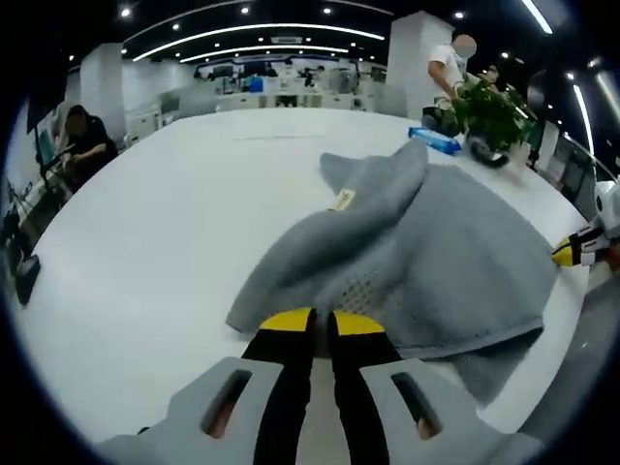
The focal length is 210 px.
Comparing the white table at (145, 223) with the spot at (228, 177), the nearer to the camera is the white table at (145, 223).
The distance between the lens and the spot at (240, 368) is 5.6 cm.
In terms of distance to the camera, between the spot at (302, 270) and the spot at (285, 124) the larger belongs to the spot at (285, 124).
In camera coordinates, the spot at (183, 277) has a depth of 13.2 cm.
Seen from the camera, the spot at (193, 373) lies at a depth of 7.9 cm.
The z-distance from the camera to the spot at (376, 149) is 40.7 cm.
